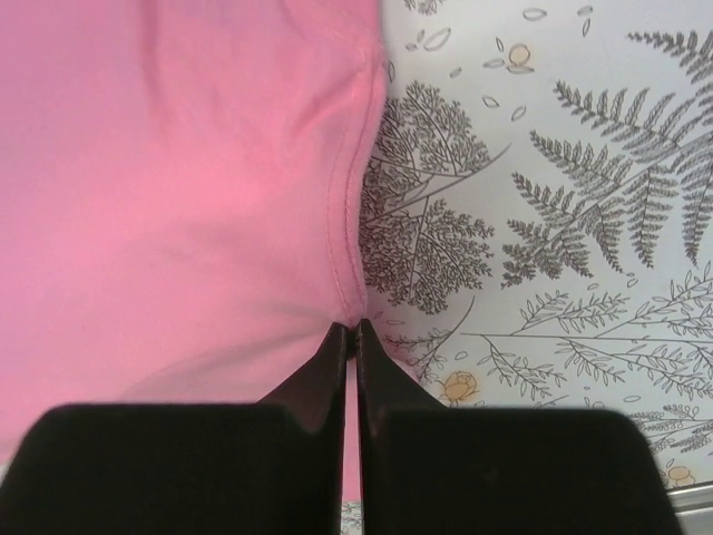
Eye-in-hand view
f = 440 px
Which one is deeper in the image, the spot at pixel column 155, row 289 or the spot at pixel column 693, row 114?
The spot at pixel column 155, row 289.
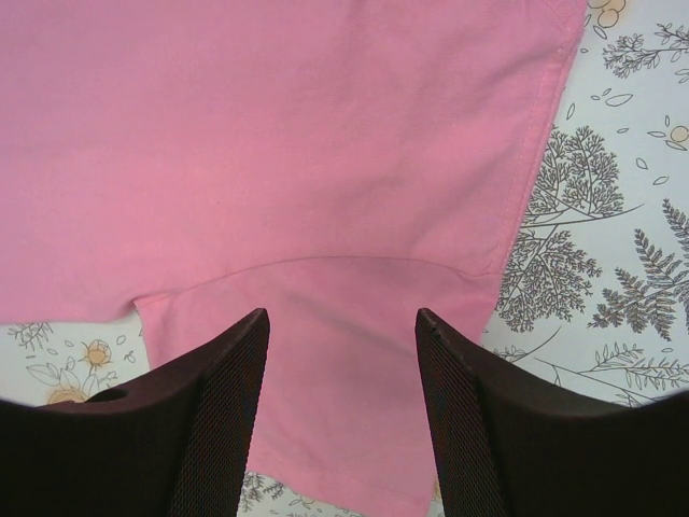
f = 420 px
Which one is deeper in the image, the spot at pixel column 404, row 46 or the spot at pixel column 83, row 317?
The spot at pixel column 83, row 317.
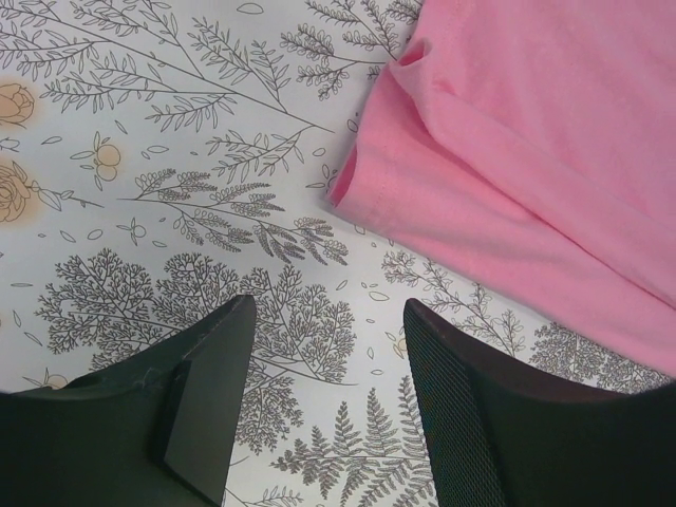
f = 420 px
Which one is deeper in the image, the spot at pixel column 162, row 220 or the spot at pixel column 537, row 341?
The spot at pixel column 537, row 341.
